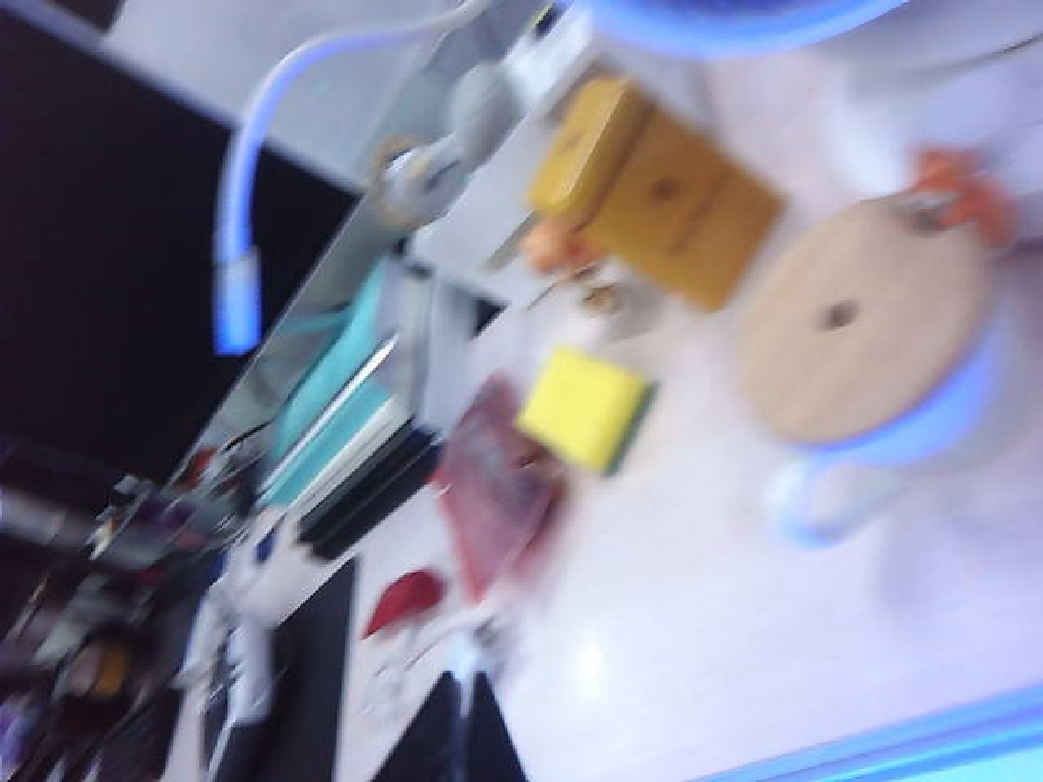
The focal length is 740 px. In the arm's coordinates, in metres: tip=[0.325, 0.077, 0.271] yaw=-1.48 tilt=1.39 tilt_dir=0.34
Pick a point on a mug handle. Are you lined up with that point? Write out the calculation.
Mug handle: at (791, 492)
Going straight down, the gripper lands: right of the picture
Offset right in the picture ≈ -0.059 m
Offset up in the picture ≈ 0.127 m
Picture right, in the arm's axes = (cos(yaw), sin(yaw)) = (cos(-1.48), sin(-1.48)) = (0.091, -0.996)
Picture up, in the arm's axes = (-sin(yaw), cos(yaw)) = (0.996, 0.091)
Move = offset right × picture right + offset up × picture up = -0.059 × (0.091, -0.996) + 0.127 × (0.996, 0.091) = (0.121, 0.070) m
Target = tip + move = (0.325, 0.077) + (0.121, 0.070) = (0.446, 0.147) m
Distance to move = √(0.121² + 0.070²) = 0.140 m
Lined up (within 0.02 m)? 0.140 ≥ 0.02, so no
